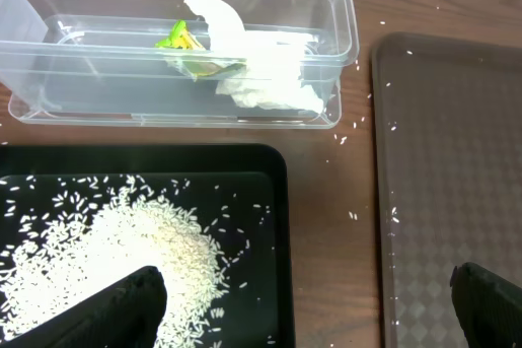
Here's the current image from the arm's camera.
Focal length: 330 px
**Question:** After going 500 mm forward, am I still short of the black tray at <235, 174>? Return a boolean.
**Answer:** false

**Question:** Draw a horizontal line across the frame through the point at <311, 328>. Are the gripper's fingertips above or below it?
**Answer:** The gripper's fingertips appear above the point at <311, 328> in the frame.

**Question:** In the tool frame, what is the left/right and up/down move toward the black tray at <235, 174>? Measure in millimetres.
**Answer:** You'd move 69 mm left and 77 mm down.

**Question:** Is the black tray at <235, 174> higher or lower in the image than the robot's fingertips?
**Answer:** The black tray at <235, 174> is higher in the image.

